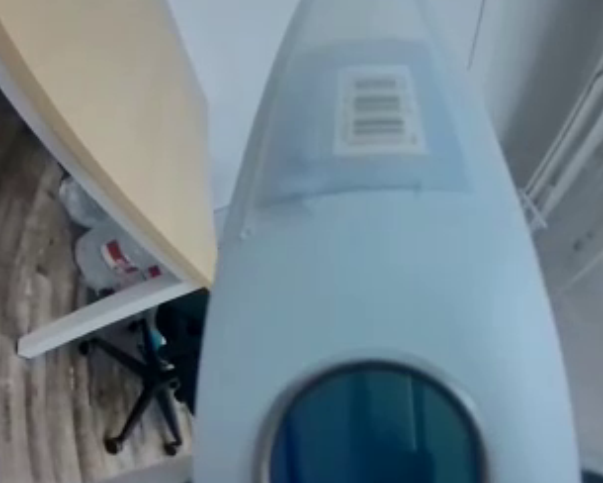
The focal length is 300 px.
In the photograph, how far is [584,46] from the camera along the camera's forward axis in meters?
1.474

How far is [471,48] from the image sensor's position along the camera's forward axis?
59.37 inches

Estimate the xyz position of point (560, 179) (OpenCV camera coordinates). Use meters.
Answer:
(1.907, -0.566, 1.744)

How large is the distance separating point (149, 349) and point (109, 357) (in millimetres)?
216

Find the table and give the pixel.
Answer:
[50, 6]

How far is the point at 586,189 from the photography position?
2.044 metres

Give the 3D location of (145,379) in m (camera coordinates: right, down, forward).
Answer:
(-0.791, 0.632, 1.344)

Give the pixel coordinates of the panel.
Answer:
(366, 185)

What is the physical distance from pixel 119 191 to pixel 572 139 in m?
2.506

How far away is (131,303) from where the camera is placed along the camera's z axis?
0.856 metres

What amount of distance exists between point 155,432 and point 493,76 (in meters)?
2.996

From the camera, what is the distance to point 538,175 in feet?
6.505

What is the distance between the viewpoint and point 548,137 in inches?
88.98

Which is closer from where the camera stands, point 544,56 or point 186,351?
point 186,351

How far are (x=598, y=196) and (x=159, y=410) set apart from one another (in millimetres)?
3949

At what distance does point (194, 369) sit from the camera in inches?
45.30

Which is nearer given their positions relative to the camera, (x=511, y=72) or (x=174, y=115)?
(x=174, y=115)

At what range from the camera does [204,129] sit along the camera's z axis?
1250mm

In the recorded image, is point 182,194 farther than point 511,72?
No
